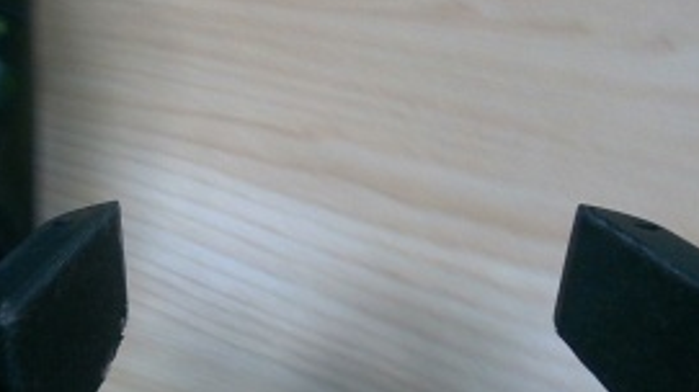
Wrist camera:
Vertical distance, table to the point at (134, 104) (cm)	0.0
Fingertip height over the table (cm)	5.7
